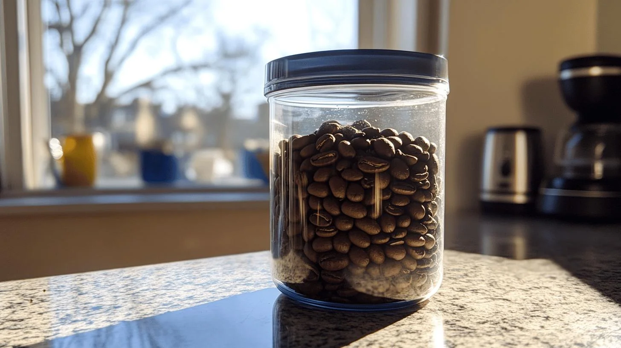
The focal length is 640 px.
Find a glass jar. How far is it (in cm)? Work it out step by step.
Location: (358, 176)
Edge pixels: (358, 50), (358, 308)
Apparent size = 308 − 50 = 258 px
Actual size ≈ 16.7 cm
Distance = focal length × actual size / apparent size = 640 × 16.7 / 258 = 41.4 cm
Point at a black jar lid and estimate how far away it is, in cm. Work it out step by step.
Location: (355, 68)
Edge pixels: (265, 72), (446, 66)
Apparent size = √((446 − 265)² + (72 − 66)²) = 181 px
Actual size ≈ 11.5 cm
Distance = focal length × actual size / apparent size = 640 × 11.5 / 181 = 40.7 cm
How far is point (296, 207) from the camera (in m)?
0.426
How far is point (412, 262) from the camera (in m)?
0.412
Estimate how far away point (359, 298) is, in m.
0.411
